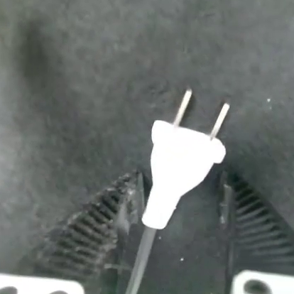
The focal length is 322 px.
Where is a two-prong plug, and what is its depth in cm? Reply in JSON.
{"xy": [183, 152], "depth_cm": 11.0}
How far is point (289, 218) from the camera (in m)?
0.119
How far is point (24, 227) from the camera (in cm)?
13.0
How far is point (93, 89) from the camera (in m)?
0.103
